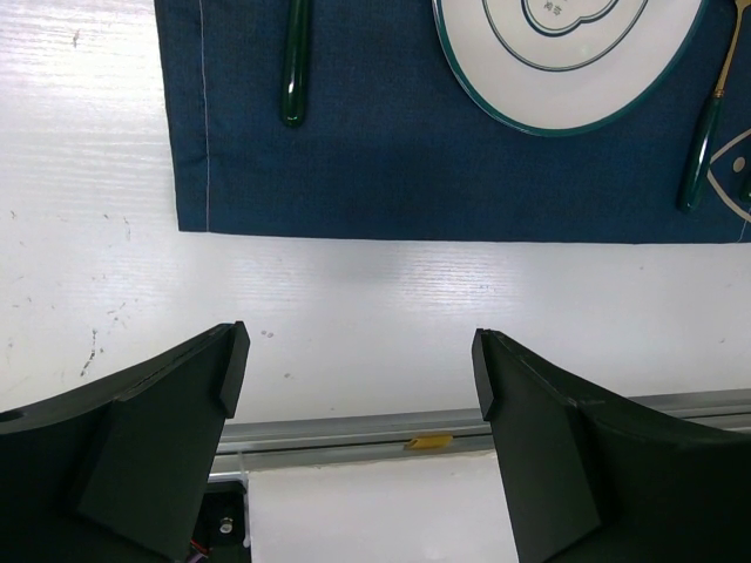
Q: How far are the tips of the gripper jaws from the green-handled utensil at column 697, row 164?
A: 13.0 inches
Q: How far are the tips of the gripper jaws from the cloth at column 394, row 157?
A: 7.3 inches
